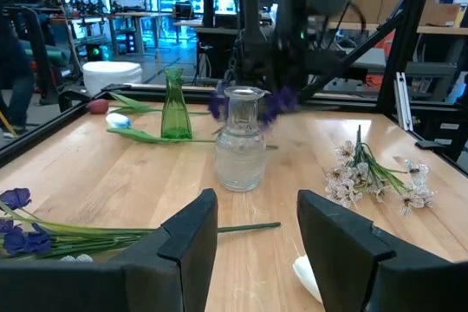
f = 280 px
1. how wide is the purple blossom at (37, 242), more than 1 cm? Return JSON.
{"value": true}
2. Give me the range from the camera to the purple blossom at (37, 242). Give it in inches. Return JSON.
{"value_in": 9.4}
